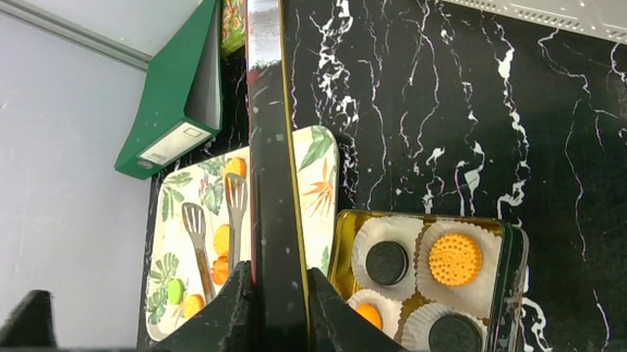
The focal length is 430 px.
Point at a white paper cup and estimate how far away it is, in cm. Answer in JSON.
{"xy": [420, 331], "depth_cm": 39.3}
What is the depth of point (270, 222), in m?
0.121
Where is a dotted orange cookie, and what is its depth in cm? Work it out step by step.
Position in the image: (455, 259)
Endpoints: (429, 259), (482, 259)
Size in the image = 482 - 429 = 53 px
True size: about 4.7 cm
Distance = focal length * true size / size in the image = 430 * 4.7 / 53 = 38.1 cm
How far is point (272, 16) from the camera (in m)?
0.168
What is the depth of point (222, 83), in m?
0.753
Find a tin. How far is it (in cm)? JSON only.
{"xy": [519, 271], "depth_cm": 34.4}
